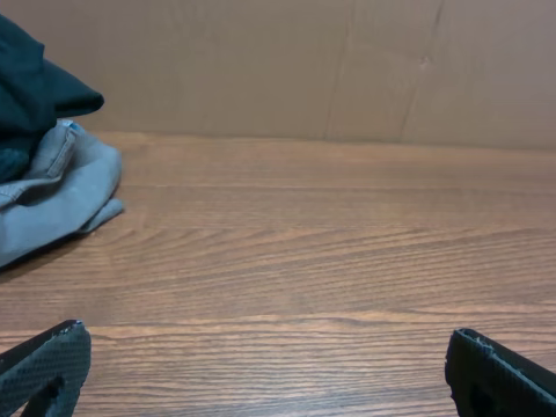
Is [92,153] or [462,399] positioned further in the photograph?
[92,153]

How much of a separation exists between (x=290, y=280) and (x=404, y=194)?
25.4cm

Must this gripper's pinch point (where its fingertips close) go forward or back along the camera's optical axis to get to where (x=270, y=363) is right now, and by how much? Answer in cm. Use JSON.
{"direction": "forward", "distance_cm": 18.3}

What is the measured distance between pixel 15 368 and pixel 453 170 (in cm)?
64.3

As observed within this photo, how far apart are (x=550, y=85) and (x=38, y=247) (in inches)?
32.64

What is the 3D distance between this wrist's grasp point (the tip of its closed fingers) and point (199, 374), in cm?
19.5

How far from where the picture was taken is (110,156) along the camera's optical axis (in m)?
0.424

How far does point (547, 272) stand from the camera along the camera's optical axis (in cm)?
41.5

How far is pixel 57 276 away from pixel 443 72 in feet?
2.057

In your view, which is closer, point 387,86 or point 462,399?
point 462,399

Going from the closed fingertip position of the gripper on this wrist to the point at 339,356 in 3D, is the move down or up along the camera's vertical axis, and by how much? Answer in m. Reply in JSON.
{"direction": "down", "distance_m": 0.080}

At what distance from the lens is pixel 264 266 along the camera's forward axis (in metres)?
0.365

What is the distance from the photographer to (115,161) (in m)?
0.426

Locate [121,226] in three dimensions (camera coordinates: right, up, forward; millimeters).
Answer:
(-164, -19, 388)

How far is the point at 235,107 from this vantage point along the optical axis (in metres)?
0.591

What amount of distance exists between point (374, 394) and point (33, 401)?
0.794 ft

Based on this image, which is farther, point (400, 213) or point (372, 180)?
point (372, 180)

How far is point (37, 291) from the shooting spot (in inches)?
11.97

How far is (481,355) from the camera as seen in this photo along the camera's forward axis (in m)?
0.082

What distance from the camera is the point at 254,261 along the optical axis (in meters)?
0.370

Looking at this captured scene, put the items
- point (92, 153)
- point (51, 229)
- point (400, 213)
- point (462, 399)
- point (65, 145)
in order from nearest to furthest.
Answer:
point (462, 399) → point (51, 229) → point (65, 145) → point (92, 153) → point (400, 213)

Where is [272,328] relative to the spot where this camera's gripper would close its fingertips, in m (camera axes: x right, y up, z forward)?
(-0.002, -0.063, 0.210)

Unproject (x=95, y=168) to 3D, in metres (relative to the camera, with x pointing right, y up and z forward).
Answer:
(-0.198, 0.043, 0.403)

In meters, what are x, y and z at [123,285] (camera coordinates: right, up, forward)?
(-0.134, -0.067, 0.322)

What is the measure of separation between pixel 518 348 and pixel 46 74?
47.5 centimetres

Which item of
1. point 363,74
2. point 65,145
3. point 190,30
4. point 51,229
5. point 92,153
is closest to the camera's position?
point 51,229

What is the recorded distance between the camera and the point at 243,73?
564 mm
